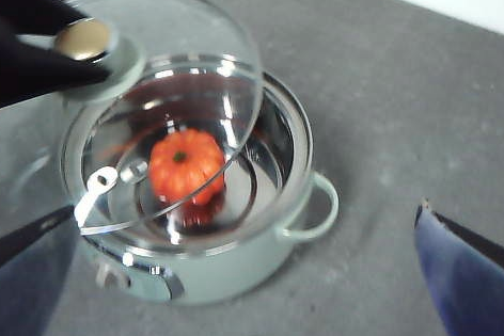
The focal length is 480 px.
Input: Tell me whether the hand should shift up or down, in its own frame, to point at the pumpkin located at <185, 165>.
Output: down
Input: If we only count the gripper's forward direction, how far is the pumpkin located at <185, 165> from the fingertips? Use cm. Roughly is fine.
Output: about 31 centimetres
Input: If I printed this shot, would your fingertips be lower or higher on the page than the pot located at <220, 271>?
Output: higher
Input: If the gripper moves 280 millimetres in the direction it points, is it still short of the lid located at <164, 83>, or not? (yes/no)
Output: yes
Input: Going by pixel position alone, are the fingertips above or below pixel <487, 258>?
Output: above
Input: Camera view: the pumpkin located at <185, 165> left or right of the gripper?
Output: left
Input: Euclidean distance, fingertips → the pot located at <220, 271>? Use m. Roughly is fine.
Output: about 0.30 metres
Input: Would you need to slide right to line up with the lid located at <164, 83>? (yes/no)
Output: no
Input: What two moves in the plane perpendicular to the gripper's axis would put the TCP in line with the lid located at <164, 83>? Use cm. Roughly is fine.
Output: left 9 centimetres and down 7 centimetres
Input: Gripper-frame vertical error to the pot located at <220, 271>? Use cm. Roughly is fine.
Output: down 20 centimetres
